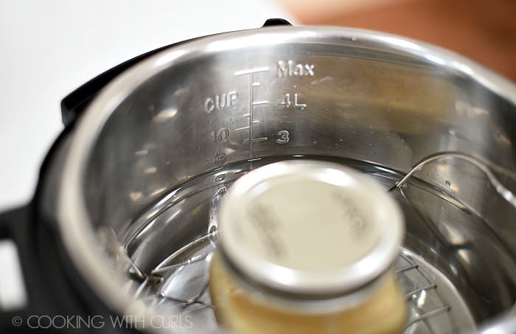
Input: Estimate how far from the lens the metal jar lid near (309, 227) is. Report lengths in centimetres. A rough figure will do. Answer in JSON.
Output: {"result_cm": 45}
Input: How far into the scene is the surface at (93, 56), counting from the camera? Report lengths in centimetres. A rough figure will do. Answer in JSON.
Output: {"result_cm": 66}
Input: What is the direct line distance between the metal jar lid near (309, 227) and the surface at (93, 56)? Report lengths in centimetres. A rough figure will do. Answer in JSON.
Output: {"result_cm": 27}
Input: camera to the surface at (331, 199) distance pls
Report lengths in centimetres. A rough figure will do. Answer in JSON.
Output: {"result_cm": 46}
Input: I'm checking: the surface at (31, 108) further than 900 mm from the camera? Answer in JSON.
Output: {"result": false}
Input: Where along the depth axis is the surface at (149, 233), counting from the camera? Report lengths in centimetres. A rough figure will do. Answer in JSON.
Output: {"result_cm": 53}
